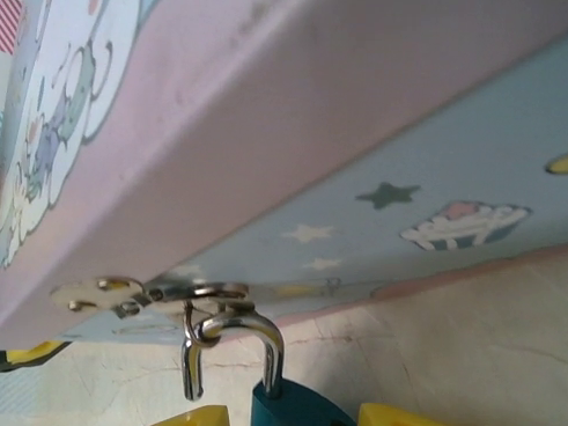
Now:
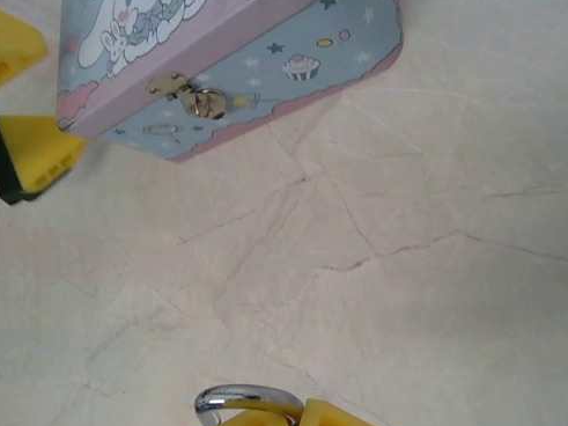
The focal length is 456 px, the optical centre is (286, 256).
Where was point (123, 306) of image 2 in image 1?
[112, 425]
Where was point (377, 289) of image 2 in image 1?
out of view
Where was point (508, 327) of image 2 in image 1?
out of view
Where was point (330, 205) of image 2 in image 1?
hidden
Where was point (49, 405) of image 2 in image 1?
out of view
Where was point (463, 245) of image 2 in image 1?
out of view
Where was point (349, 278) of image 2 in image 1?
out of view
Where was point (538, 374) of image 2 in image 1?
out of view
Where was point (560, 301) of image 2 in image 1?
out of view
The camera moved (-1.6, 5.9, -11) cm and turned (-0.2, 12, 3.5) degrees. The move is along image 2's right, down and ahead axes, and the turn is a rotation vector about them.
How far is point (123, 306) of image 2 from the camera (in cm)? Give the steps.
Match in image 1: (112, 425)
Lens distortion: small
Corrected for the turn = (112, 425) rotated by (0.2, -12, -3.5) degrees = (4, 456)
Disparity in y = 456 − 306 = 150 px
Pixels from centre = 456 − 256 = 200 px
Depth = (focal length × move down − pixels from centre × move ahead) / disparity = (456 × 5.9 − 200 × (-11)) / 150 = (2690.4 − (-2200)) / 150 = 4890.4 / 150 = 32.6 cm
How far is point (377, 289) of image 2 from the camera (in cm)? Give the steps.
Match in image 1: out of view, so can't triangulate
Depth ≈ 19.5 cm
